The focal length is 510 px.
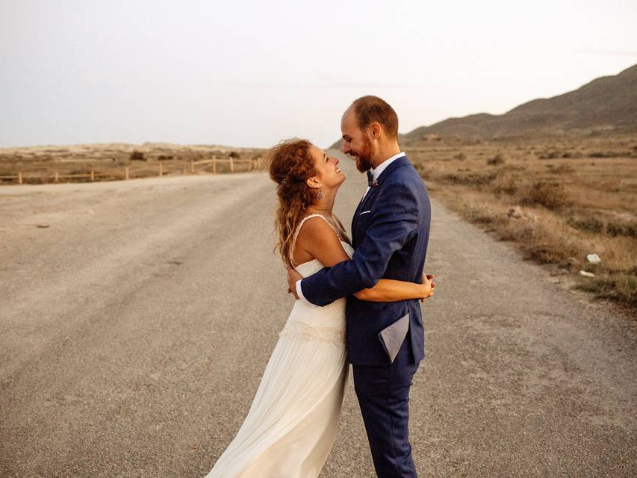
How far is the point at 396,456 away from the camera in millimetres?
2127

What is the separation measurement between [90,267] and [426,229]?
23.2 feet

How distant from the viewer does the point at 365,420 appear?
2242 millimetres

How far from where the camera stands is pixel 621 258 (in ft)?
26.9

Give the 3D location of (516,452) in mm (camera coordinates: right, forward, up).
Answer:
(1239, 3137, -1339)

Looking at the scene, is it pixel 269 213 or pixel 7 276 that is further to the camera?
pixel 269 213

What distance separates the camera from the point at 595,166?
3152 cm

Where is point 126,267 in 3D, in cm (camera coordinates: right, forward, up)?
(-299, 795, -45)

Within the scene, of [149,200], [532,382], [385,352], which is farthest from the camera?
[149,200]

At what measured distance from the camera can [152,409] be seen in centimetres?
375

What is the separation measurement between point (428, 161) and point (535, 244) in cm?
3894

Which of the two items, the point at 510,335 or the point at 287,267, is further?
the point at 510,335

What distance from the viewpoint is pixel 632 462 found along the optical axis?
9.88 ft

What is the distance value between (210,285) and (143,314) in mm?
1317

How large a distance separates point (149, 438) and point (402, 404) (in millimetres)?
1994

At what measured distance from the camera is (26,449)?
128 inches

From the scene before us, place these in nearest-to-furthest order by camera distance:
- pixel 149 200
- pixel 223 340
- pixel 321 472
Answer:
pixel 321 472, pixel 223 340, pixel 149 200

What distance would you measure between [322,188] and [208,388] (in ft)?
8.12

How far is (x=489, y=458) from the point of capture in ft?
10.1

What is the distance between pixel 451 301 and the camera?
630 centimetres

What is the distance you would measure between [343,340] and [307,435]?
1.55 feet

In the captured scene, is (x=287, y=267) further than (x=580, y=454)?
No

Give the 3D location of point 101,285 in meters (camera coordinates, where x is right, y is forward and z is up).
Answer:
(-2.95, 6.98, -0.64)
